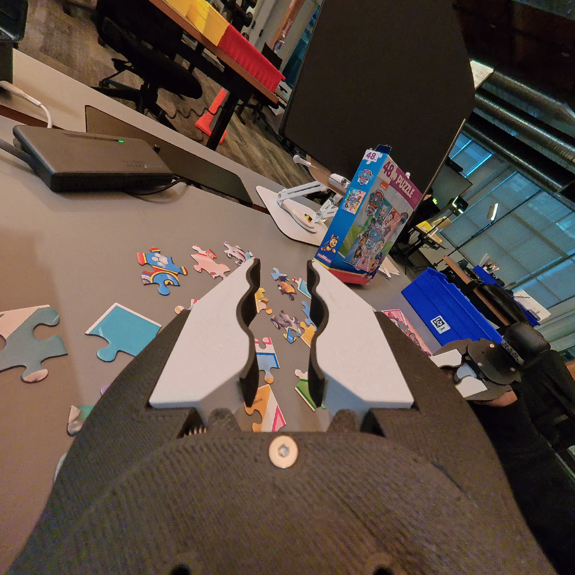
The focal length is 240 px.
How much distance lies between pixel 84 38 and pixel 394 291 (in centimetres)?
341.3

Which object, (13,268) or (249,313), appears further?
(13,268)

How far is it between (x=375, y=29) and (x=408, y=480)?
46.5cm

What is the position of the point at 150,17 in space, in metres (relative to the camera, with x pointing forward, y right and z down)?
(1.123, -0.636, -1.257)

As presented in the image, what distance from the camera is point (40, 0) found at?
2082mm

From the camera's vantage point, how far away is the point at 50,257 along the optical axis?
18.3 centimetres

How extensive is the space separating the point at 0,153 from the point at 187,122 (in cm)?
278.5

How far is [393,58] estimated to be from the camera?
34.8 centimetres

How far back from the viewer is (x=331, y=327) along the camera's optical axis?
0.088 metres

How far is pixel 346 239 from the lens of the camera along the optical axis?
0.397 meters

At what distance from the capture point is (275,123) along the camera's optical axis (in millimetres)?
4929

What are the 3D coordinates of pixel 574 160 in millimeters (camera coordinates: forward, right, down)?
(3857, 4585, -2033)

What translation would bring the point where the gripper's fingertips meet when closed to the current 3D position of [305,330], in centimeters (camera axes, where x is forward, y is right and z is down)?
(17.0, 2.4, 7.2)

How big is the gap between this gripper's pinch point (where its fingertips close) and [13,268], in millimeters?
186

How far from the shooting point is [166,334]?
0.083m

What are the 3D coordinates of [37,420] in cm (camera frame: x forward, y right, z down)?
(12.8, -13.3, 7.1)

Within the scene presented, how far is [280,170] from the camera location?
3.427 meters

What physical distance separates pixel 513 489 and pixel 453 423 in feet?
1.775

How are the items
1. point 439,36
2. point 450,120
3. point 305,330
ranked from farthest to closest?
1. point 450,120
2. point 439,36
3. point 305,330

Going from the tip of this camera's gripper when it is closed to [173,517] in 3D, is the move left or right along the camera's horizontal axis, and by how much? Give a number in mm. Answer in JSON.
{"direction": "left", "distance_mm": 20}

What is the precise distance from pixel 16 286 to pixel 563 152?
251.61 inches

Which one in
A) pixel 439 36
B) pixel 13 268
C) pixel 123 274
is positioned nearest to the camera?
pixel 13 268

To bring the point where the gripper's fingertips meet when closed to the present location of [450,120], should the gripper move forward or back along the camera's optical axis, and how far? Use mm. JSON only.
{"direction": "forward", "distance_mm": 358}

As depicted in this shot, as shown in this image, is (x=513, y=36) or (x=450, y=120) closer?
(x=450, y=120)

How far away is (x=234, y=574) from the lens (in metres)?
0.036

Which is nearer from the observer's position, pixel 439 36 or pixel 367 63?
pixel 367 63

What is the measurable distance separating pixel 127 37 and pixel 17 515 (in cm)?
207.4
